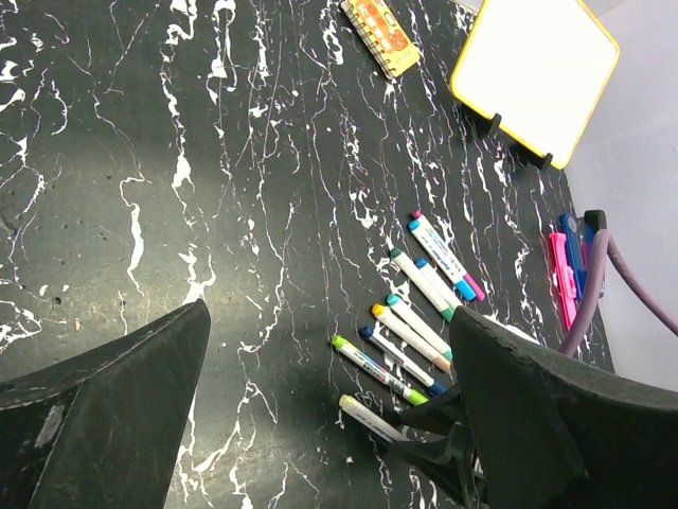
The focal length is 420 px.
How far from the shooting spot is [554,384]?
7.7 centimetres

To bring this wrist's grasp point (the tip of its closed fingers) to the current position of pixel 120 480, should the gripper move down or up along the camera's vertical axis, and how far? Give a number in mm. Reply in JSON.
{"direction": "down", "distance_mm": 29}

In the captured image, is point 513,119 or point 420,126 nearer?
point 420,126

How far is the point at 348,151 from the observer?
0.440 metres

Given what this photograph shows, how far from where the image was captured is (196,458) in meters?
0.283

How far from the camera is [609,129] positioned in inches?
29.71

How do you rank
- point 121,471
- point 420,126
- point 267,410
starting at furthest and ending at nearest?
point 420,126, point 267,410, point 121,471

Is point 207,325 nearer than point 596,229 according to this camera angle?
Yes

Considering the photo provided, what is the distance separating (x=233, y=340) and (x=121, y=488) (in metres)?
0.231

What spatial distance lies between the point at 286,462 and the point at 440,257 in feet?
0.899

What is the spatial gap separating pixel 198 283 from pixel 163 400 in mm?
210

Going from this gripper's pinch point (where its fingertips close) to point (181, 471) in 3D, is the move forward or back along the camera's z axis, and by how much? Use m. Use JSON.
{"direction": "forward", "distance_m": 0.126}

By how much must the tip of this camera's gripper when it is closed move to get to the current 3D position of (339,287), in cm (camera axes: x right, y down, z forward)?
(0.9, 1.0, 24.1)

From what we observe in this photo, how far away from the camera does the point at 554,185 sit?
73.3 centimetres

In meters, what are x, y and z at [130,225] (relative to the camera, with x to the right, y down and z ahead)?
(-0.142, -0.023, 0.292)

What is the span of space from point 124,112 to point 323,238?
192 millimetres

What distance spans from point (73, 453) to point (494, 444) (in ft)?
0.309

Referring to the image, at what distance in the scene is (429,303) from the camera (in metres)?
0.461

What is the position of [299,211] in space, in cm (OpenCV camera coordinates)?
(-3.0, -4.2, 38.3)

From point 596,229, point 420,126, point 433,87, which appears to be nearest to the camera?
point 420,126

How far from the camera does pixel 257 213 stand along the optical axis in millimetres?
356

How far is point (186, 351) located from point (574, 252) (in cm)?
71.1

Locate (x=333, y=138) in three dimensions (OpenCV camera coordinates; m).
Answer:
(0.002, -0.123, 0.431)

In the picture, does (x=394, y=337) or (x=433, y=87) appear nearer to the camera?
(x=394, y=337)

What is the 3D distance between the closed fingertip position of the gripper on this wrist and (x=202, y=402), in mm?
189

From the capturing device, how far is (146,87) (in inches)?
12.68

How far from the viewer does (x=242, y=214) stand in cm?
34.6
